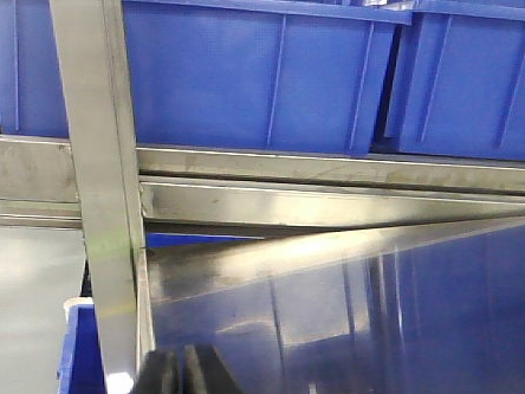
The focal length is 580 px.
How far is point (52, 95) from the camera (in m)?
0.655
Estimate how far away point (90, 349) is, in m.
1.042
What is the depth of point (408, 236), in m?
0.616
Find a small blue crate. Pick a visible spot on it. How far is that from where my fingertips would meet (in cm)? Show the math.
Where the fingertips would meet: at (178, 387), depth ≈ 12.0 cm
Small blue crate: at (478, 91), depth ≈ 68.8 cm
Forward = object depth − fingertip depth = 68.8 − 12.0 = 56.8 cm
Right of the fingertips ≈ 35.1 cm
Down from the fingertips ≈ -20.6 cm
Distance = √(forward² + right² + down²) = √(56.8² + 35.1² + (-20.6)²) = 69.9 cm
